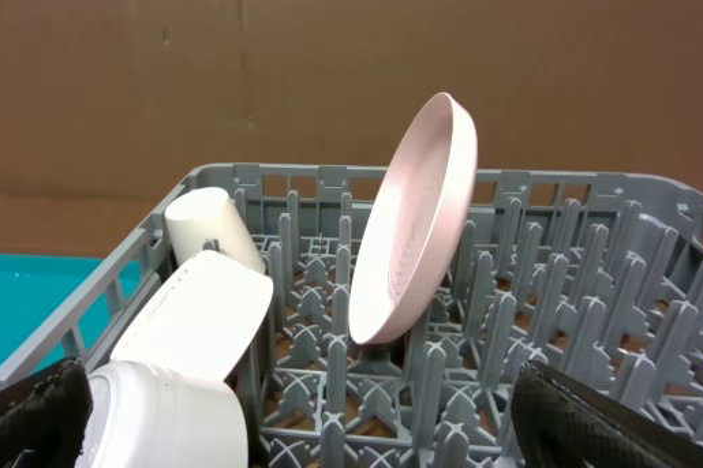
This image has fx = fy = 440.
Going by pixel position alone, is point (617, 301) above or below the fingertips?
above
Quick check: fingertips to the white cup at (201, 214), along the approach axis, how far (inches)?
roughly 10.3 inches
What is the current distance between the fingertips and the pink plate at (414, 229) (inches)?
roughly 10.6 inches
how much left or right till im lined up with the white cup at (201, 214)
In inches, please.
left by 3.3 inches
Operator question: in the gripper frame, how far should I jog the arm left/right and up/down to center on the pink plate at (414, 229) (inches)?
right by 3.5 inches; down by 3.1 inches
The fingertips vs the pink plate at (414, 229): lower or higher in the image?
lower
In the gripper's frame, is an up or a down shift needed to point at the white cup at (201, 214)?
down
